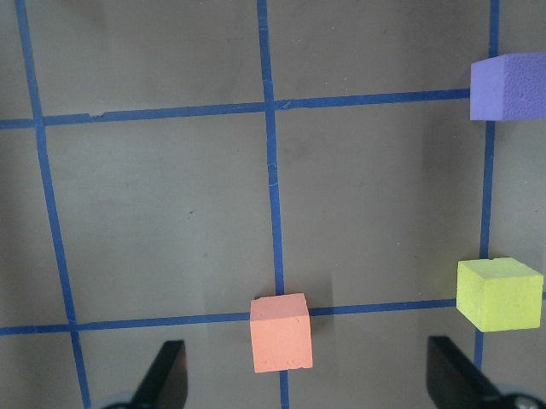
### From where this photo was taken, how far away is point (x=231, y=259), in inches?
17.8 in

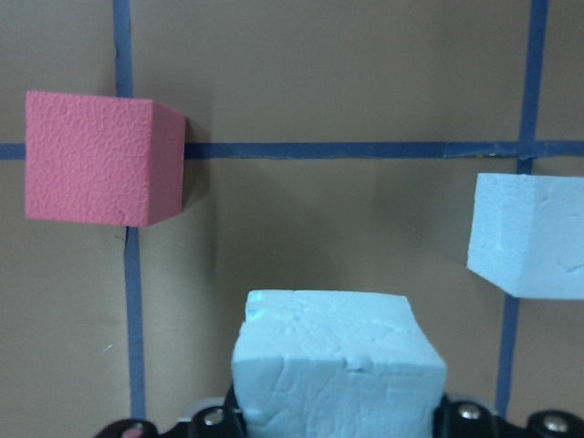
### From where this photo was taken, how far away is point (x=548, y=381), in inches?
11.0 in

